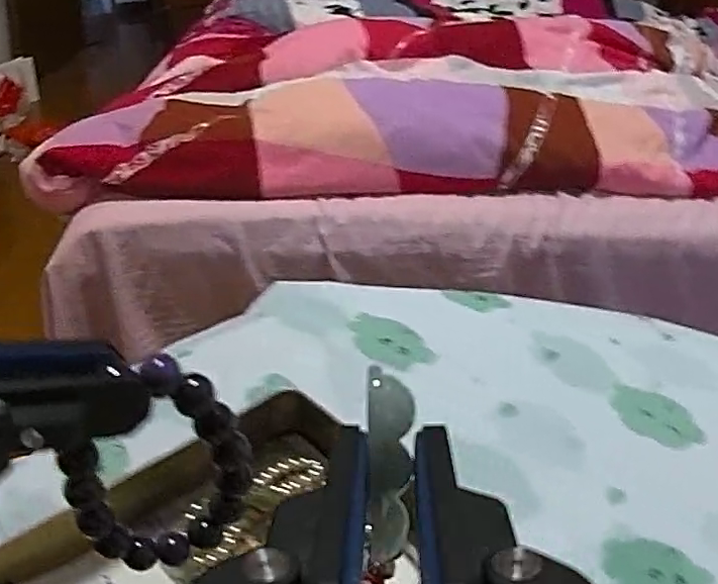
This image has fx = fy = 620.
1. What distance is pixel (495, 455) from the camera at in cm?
About 35.6 cm.
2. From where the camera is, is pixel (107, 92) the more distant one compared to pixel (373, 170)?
Yep.
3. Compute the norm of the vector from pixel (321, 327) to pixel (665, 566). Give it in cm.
About 27.9 cm.
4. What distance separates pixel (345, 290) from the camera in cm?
About 47.9 cm.
